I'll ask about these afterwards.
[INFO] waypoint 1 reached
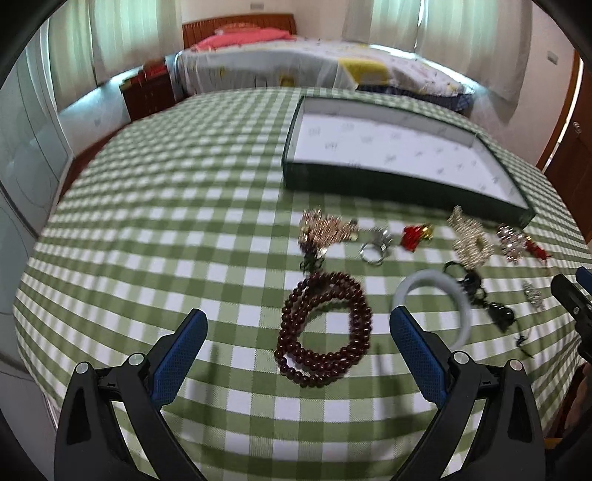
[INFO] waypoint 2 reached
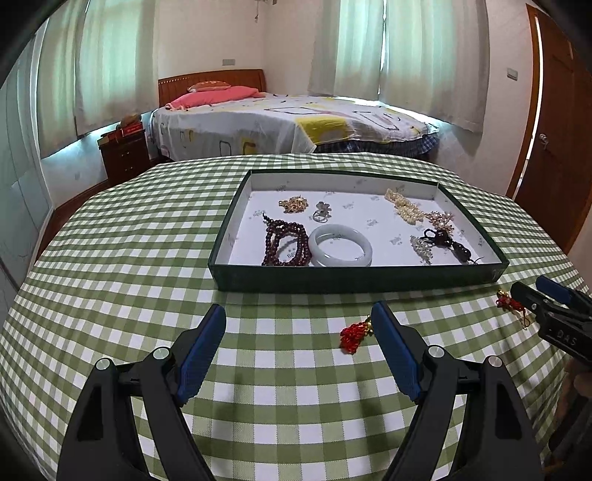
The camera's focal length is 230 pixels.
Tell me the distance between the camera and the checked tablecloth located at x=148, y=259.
22.3 cm
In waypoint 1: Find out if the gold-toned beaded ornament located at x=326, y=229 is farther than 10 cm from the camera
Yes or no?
Yes
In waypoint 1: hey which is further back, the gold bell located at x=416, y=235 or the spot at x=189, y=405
The gold bell located at x=416, y=235
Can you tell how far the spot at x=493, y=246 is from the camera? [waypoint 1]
17.4 cm
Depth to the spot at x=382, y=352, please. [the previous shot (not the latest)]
12.6 cm
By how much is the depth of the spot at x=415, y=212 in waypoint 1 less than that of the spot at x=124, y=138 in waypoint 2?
114.9 cm
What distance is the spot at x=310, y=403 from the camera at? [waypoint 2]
12.5 cm
